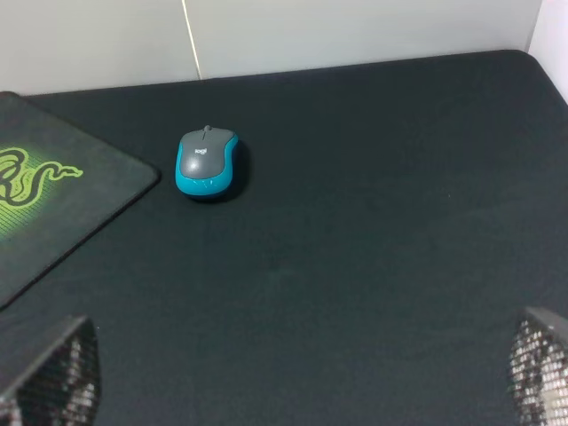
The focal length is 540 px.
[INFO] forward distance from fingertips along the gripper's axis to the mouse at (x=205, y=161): 14.9in.
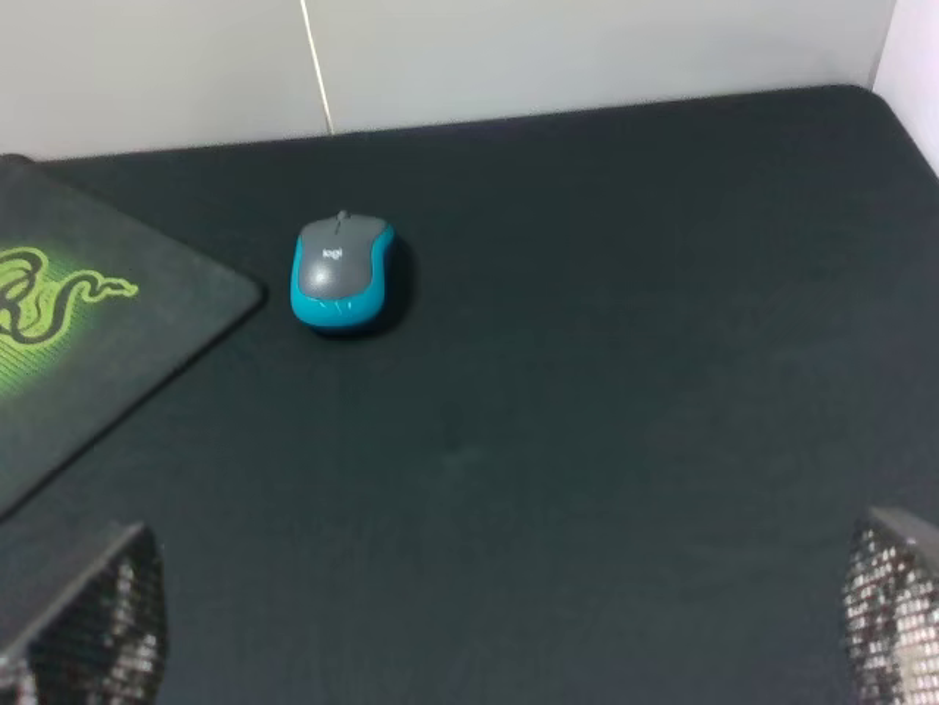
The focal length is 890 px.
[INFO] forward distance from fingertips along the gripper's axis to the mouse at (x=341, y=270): 14.9in.
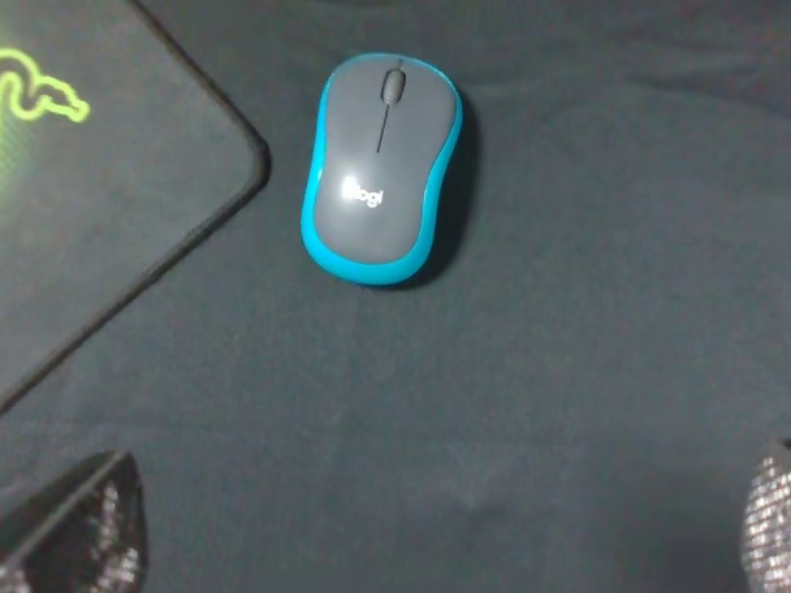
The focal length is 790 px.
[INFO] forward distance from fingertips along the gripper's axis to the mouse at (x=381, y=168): 8.1in.
